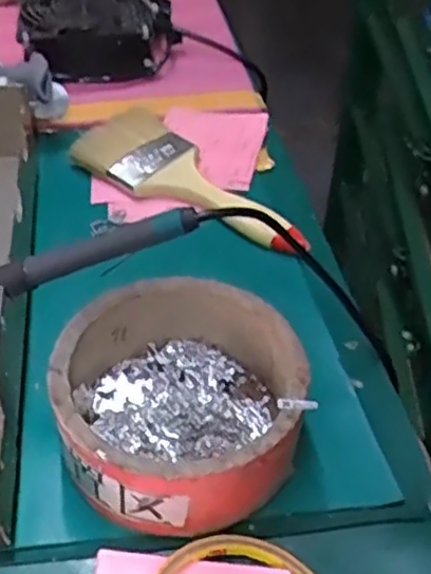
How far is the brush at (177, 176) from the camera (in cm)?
51.3
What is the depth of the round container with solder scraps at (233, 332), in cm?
35.5
